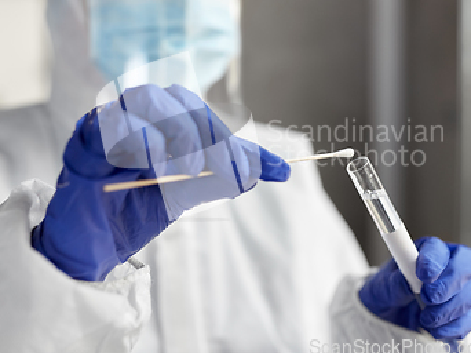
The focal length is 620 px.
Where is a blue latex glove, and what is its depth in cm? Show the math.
Pixel: (142, 155)
Opposite edges: (32, 243), (225, 127)
Size in the image = √((225 − 32)² + (243 − 127)²) = 225 px
True size ≈ 13.0 cm
Depth = focal length × true size / size in the image = 620 × 13.0 / 225 = 35.8 cm
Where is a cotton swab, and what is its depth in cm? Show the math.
Pixel: (208, 173)
Opposite edges: (103, 189), (354, 150)
Size in the image = √((354 − 103)² + (189 − 150)²) = 254 px
True size ≈ 14.6 cm
Depth = focal length × true size / size in the image = 620 × 14.6 / 254 = 35.6 cm
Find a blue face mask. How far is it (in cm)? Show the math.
Pixel: (163, 29)
Opposite edges: (90, 25), (240, 35)
Size in the image = √((240 − 90)² + (35 − 25)²) = 150 px
True size ≈ 12.1 cm
Depth = focal length × true size / size in the image = 620 × 12.1 / 150 = 50.0 cm
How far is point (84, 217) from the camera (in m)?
0.36
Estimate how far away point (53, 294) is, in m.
0.35
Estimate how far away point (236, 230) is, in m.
0.64
